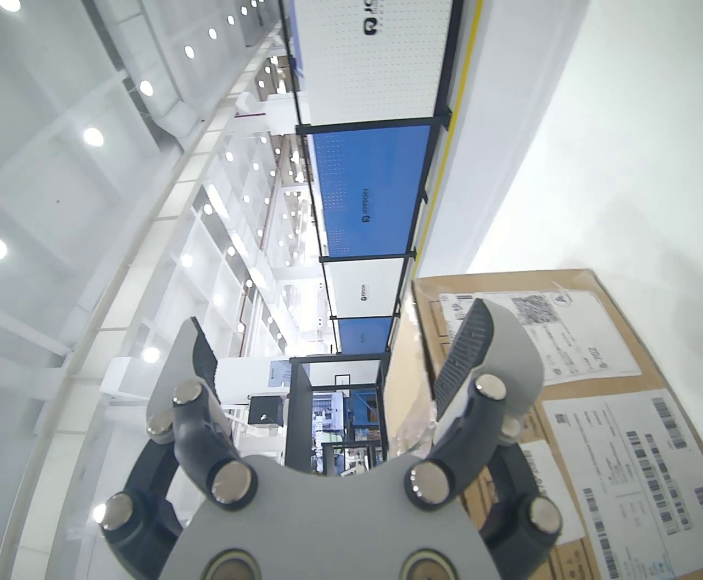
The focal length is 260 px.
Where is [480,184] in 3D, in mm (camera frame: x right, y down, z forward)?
(835, -674, 1640)

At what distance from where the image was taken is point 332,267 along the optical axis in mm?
2942

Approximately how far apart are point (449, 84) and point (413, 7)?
58.0 cm

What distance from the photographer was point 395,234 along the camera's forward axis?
112.29 inches

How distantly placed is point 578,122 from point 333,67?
205.9 centimetres

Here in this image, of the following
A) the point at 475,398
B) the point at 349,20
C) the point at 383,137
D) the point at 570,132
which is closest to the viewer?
the point at 475,398

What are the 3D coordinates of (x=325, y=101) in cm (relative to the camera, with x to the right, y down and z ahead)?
(-16.4, -139.9, 189.1)

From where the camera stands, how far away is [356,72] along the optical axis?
1758mm

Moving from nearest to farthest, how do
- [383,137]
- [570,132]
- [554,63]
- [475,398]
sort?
[475,398]
[570,132]
[554,63]
[383,137]

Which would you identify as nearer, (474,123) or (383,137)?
(474,123)

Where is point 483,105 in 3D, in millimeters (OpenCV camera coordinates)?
(809, -1118, 1517)

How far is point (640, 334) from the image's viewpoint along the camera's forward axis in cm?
18.4

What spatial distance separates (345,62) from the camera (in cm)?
170.7

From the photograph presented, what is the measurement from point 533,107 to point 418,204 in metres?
1.496

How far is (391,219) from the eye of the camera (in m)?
2.713

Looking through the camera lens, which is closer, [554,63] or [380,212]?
[554,63]

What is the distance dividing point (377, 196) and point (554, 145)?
2.363 metres

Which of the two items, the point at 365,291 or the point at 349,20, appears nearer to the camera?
the point at 349,20

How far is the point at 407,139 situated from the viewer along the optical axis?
7.028 ft

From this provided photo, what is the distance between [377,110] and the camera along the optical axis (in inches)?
77.70

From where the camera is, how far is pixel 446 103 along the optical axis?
197.5 cm

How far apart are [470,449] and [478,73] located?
215.0cm

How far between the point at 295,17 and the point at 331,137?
753 millimetres
